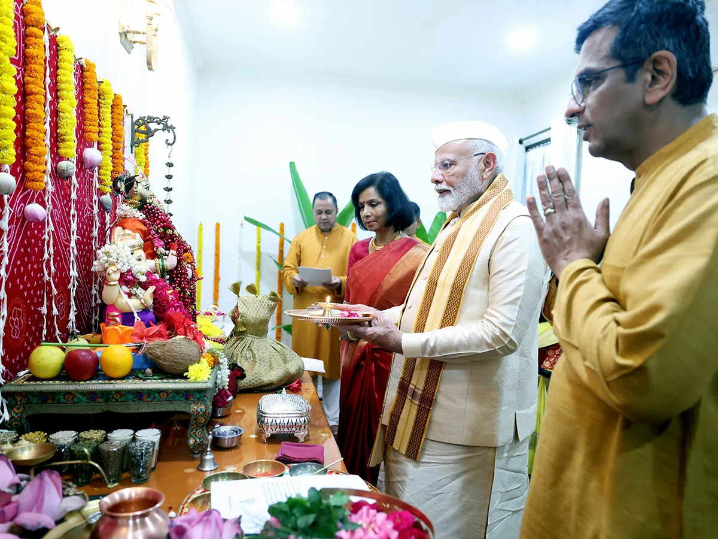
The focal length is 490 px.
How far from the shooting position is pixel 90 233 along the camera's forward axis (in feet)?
6.25

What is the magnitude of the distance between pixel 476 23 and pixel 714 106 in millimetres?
1934

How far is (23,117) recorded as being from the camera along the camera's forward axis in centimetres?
137

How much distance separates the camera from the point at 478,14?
4027 mm

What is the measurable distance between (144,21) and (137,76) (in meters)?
0.42

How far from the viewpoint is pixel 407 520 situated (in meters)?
0.84

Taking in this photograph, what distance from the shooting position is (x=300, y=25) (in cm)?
432

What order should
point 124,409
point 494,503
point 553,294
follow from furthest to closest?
point 494,503, point 124,409, point 553,294

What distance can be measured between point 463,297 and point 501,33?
3.63 meters

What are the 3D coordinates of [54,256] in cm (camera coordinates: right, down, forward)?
(-98, -4, 160)

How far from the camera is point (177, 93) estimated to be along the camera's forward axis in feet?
12.9

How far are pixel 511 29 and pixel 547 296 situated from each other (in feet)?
12.8

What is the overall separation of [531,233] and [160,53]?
2.82 meters

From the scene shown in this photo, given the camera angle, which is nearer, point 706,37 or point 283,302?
point 706,37

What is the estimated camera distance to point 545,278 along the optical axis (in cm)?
162

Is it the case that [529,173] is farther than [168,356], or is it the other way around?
[529,173]

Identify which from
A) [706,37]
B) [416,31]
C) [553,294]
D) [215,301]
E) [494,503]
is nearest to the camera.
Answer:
[706,37]

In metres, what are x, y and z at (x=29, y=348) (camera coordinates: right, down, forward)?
(-0.97, 0.23, 1.45)

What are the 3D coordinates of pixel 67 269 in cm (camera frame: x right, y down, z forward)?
(-100, 0, 170)

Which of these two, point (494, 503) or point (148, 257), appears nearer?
point (494, 503)

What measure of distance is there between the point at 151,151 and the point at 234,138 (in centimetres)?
236

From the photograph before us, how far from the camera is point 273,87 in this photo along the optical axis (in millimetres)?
5477

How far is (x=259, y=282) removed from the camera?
18.1ft
